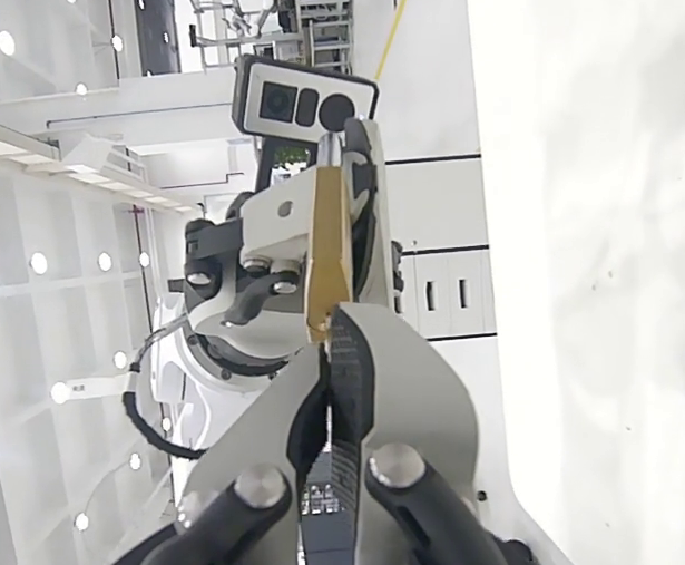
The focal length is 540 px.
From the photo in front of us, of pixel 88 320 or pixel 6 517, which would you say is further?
pixel 88 320

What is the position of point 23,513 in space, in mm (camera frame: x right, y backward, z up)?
(-2826, -4301, -2038)

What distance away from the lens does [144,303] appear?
706.2 centimetres

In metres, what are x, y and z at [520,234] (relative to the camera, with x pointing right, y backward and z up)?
(0.161, -0.487, 0.043)

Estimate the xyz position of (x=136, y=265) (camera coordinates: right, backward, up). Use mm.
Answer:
(-2677, -6896, 257)

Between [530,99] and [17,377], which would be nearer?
[530,99]

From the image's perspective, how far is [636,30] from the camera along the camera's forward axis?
301 millimetres

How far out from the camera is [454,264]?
7.470ft

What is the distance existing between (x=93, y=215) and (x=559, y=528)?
21.717 ft

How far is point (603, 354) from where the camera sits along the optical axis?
0.371 meters

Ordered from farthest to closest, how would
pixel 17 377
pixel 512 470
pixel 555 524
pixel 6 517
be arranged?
pixel 17 377
pixel 6 517
pixel 512 470
pixel 555 524

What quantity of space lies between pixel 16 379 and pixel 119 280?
2204 mm

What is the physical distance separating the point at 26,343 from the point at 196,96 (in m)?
3.011

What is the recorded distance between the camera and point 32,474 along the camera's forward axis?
4.484m

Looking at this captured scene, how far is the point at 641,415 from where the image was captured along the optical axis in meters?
0.331

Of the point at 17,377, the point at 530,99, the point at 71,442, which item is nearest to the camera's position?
the point at 530,99

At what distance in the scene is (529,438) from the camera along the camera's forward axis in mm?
524

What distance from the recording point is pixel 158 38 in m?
6.923

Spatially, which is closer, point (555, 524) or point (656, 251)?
point (656, 251)

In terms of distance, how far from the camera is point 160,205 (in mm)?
6980

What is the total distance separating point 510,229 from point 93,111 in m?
5.744

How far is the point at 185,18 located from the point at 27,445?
5465 mm

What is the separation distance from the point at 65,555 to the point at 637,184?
5.860m
